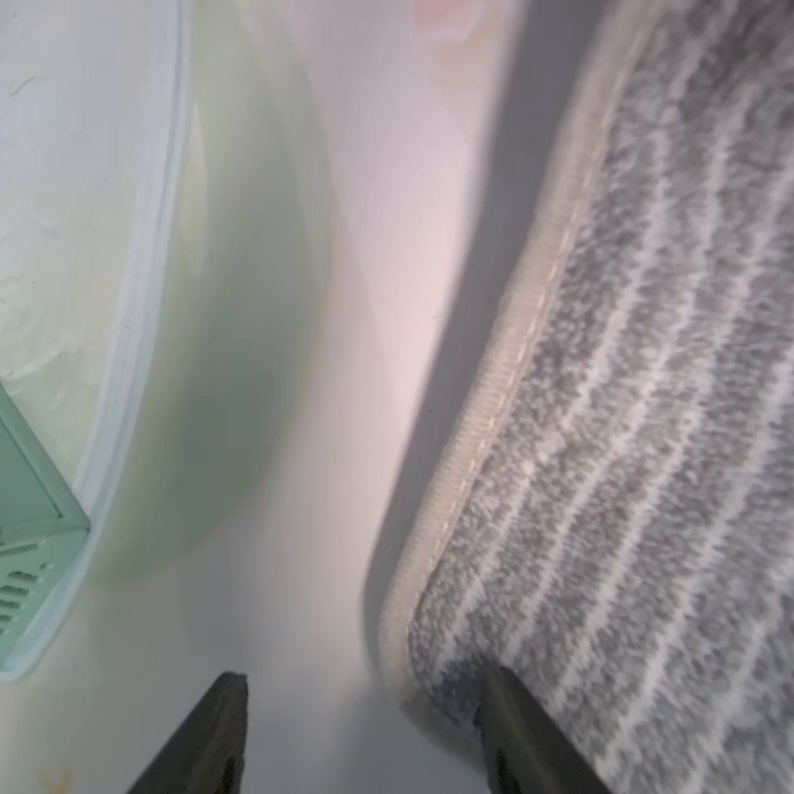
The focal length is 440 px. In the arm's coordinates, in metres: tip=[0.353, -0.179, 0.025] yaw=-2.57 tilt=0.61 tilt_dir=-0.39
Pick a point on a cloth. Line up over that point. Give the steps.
Cloth: pixel (738, 413)
Going straight down, the gripper lands at: (383, 645)
Error right in the picture ≈ 0.067 m
Error up in the picture ≈ 0.050 m
Picture right, in the arm's axes = (cos(yaw), sin(yaw)) = (cos(-2.57), sin(-2.57)) = (-0.841, -0.541)
Picture up, in the arm's axes = (-sin(yaw), cos(yaw)) = (0.541, -0.841)
Move = error right × picture right + error up × picture up = 0.067 × (-0.841, -0.541) + 0.050 × (0.541, -0.841) = (-0.029, -0.078) m
New position = tip + move = (0.353, -0.179) + (-0.029, -0.078) = (0.324, -0.257) m
Distance to move = √((-0.029)² + (-0.078)²) = 0.083 m
Lined up already (within 0.02 m)? 0.083 ≥ 0.02, so no
